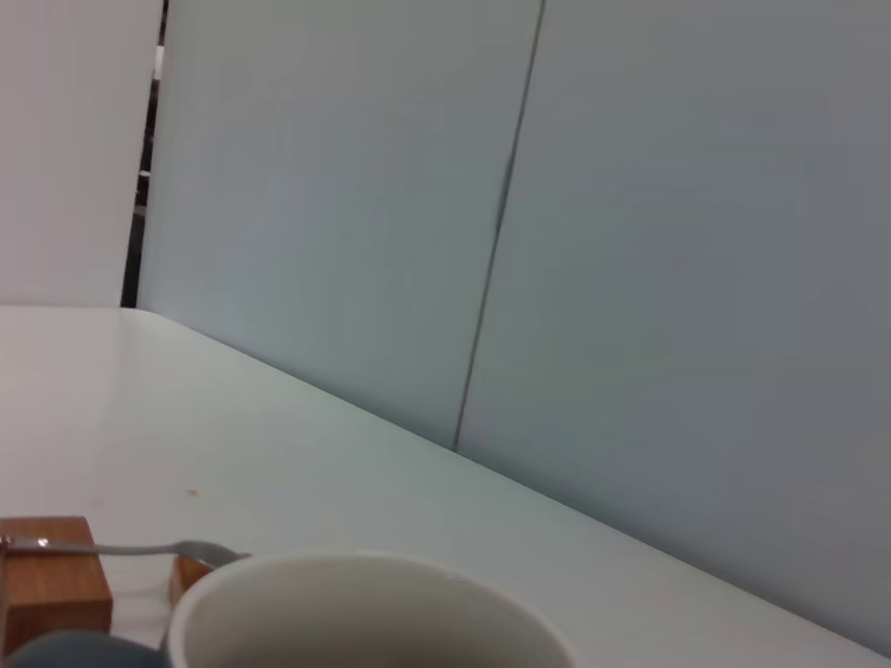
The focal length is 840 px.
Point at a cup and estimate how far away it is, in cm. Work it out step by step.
Position in the image: (364, 613)
Edges: (176, 610), (529, 610)
Size in pixels = 529 - 176 = 353 px
Physical size ≈ 7.3 cm
Depth = focal length * physical size / size in pixels = 840 * 7.3 / 353 = 17.4 cm
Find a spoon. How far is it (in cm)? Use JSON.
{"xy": [132, 550], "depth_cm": 35.7}
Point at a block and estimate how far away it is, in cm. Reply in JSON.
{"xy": [54, 586], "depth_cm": 26.1}
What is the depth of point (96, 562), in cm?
27.8
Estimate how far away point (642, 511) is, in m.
0.502
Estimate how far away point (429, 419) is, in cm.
59.8
